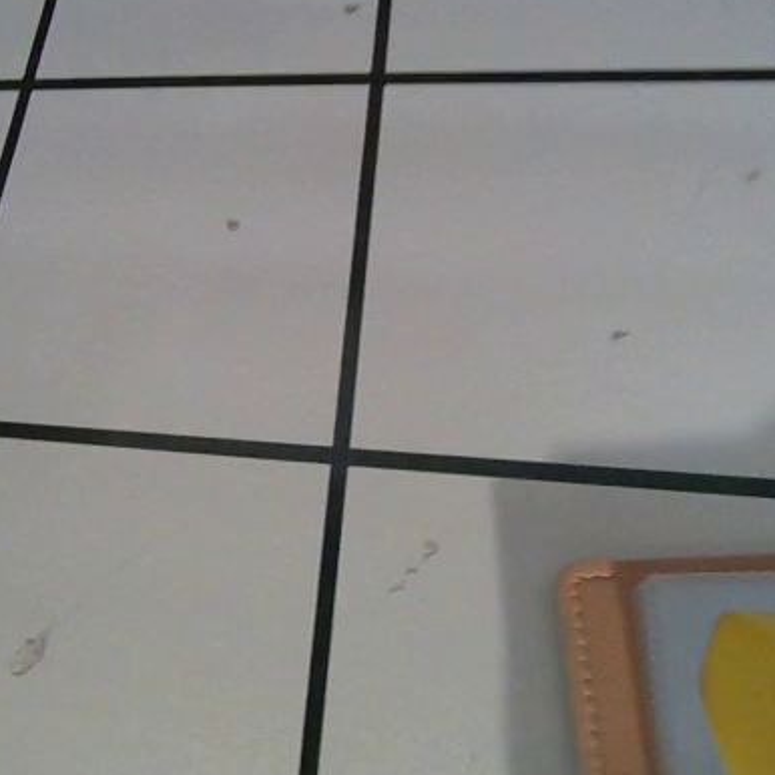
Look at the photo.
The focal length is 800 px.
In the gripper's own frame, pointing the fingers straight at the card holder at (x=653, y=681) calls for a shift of 6.5 centimeters to the right and 4.7 centimeters down.
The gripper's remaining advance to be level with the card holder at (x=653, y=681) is 3.8 centimeters.
